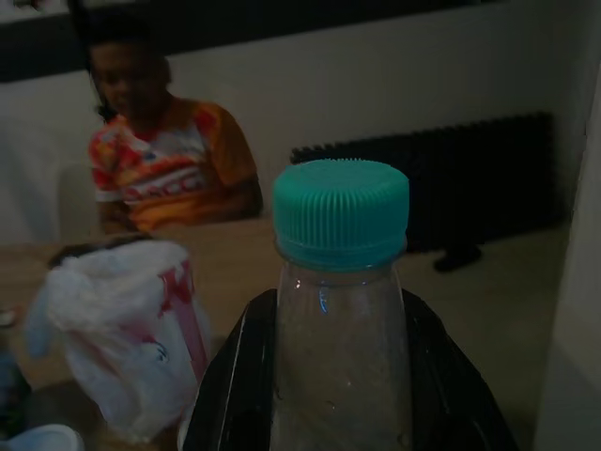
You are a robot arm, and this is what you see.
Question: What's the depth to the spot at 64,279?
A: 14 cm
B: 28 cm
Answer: B

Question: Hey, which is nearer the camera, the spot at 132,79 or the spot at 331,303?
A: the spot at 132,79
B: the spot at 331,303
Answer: B

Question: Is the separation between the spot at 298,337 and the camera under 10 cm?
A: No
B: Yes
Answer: B

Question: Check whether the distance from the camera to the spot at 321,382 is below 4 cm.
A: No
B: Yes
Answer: A

